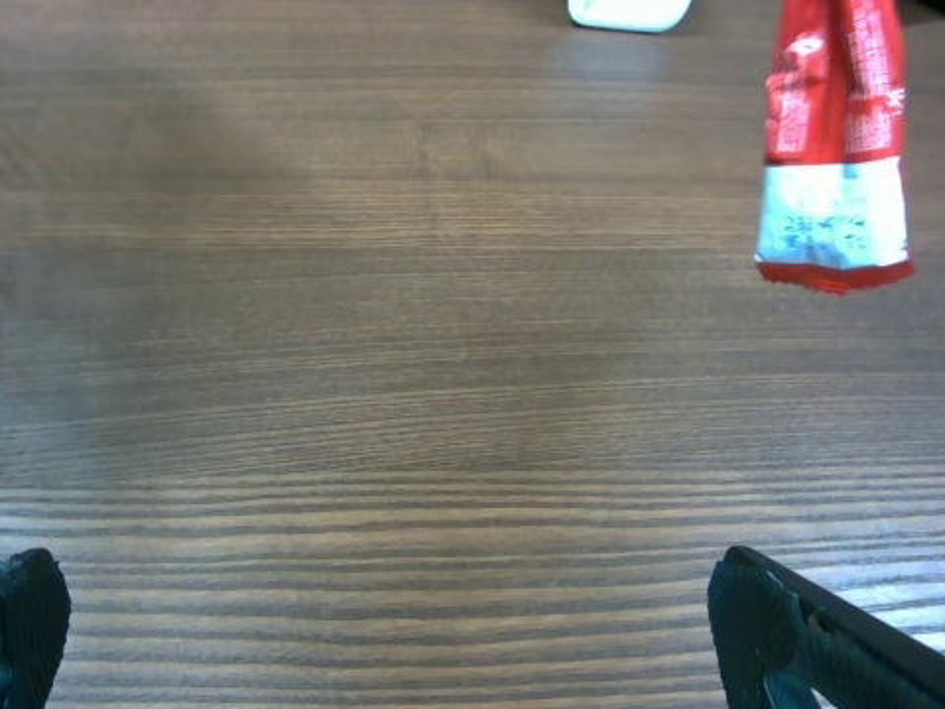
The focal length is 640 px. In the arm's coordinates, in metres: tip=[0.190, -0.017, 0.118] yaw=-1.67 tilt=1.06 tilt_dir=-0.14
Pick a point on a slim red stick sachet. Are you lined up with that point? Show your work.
Slim red stick sachet: pixel (833, 249)
Going straight down, the gripper lands at: (353, 694)
Offset right in the picture ≈ 0.103 m
Offset up in the picture ≈ 0.080 m
Picture right, in the arm's axes = (cos(yaw), sin(yaw)) = (cos(-1.67), sin(-1.67)) = (-0.099, -0.995)
Picture up, in the arm's axes = (-sin(yaw), cos(yaw)) = (0.995, -0.099)
Move = offset right × picture right + offset up × picture up = 0.103 × (-0.099, -0.995) + 0.080 × (0.995, -0.099) = (0.069, -0.110) m
Target = tip + move = (0.190, -0.017) + (0.069, -0.110) = (0.259, -0.127) m
Distance to move = √(0.069² + (-0.110)²) = 0.130 m
Lined up (within 0.02 m)? 0.130 ≥ 0.02, so no
